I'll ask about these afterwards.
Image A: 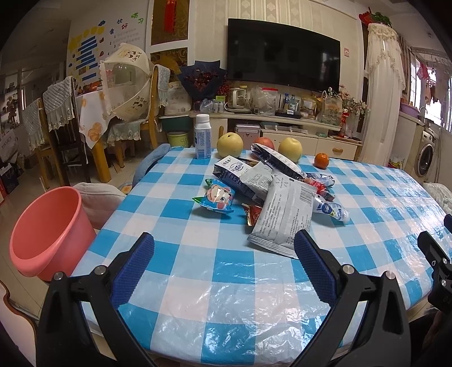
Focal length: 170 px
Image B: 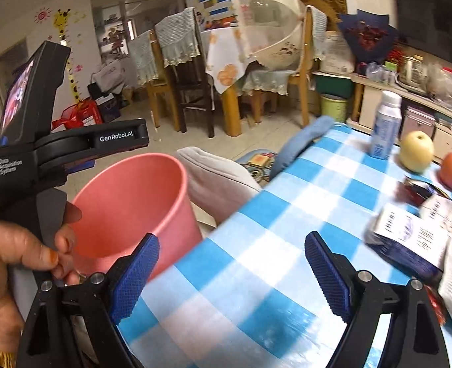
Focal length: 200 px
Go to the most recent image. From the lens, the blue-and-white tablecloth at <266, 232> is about 246 mm away.
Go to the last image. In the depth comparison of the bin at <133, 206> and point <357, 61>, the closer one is the bin at <133, 206>.
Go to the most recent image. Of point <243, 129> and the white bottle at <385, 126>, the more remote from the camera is point <243, 129>.
